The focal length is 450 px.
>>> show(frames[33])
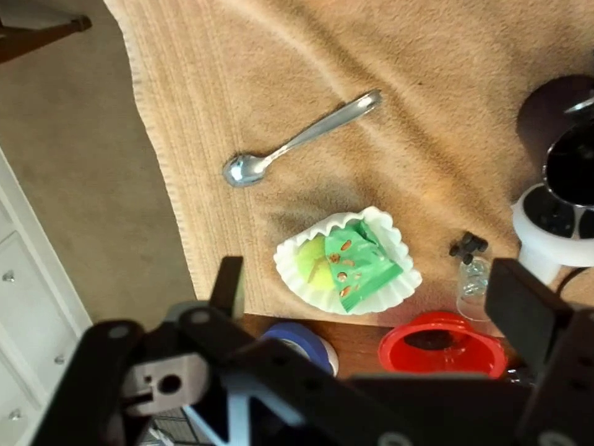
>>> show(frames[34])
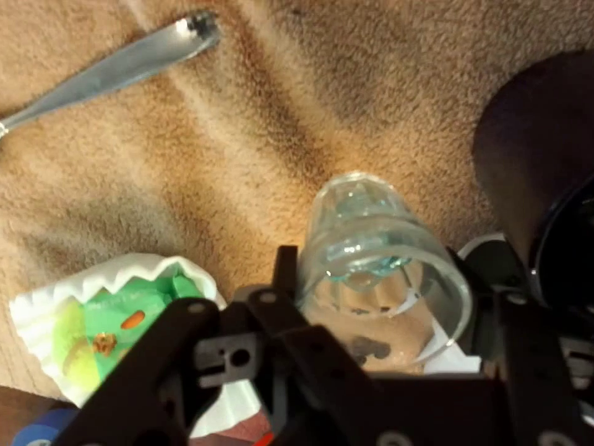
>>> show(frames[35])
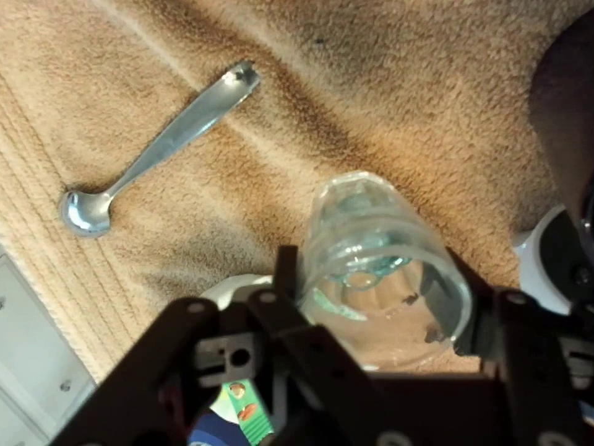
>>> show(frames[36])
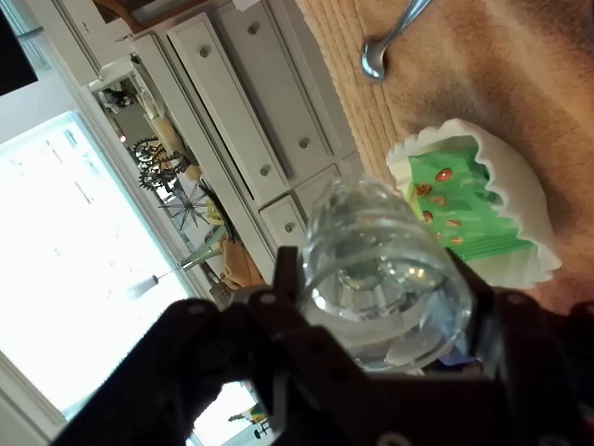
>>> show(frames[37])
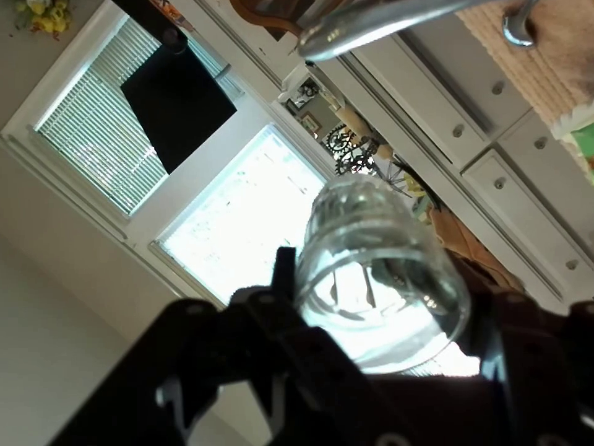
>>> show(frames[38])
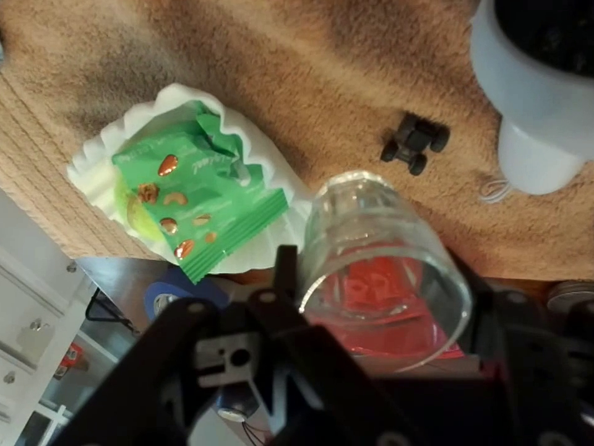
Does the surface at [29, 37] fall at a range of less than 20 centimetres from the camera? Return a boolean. False
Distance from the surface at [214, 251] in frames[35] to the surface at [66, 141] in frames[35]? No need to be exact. 12 centimetres.
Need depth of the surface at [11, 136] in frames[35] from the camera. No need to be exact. 30 centimetres.
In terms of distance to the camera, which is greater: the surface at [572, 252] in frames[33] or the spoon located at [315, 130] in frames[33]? The spoon located at [315, 130] in frames[33].
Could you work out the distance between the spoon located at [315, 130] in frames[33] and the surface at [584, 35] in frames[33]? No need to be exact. 25 centimetres.
